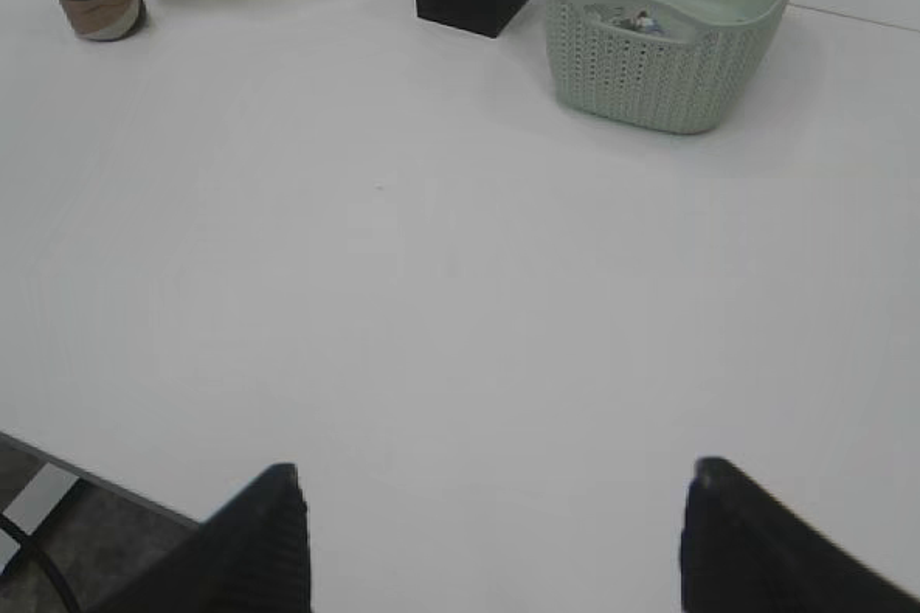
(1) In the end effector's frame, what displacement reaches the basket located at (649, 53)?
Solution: right 105 mm; up 29 mm; forward 399 mm
